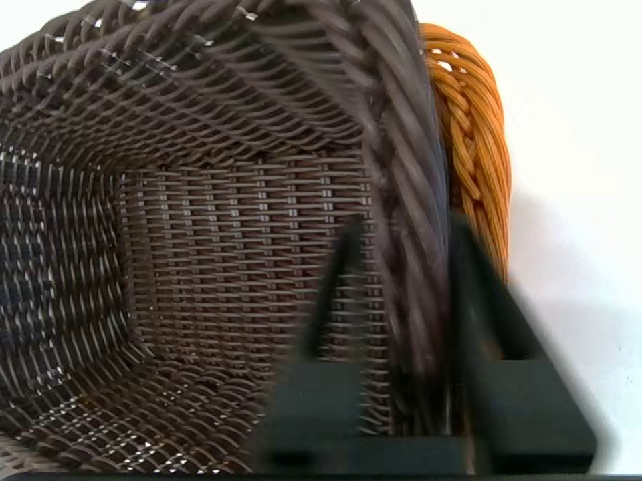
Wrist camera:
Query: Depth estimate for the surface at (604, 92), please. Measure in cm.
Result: 22.7
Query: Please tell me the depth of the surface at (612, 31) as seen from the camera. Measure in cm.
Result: 22.2
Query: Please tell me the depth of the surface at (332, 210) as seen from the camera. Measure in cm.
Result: 24.7
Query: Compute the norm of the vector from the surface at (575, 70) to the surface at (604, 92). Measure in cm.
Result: 2.0
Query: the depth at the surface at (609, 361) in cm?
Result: 23.9
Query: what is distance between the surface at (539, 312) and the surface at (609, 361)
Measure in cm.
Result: 4.8
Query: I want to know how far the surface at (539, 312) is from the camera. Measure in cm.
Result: 25.1
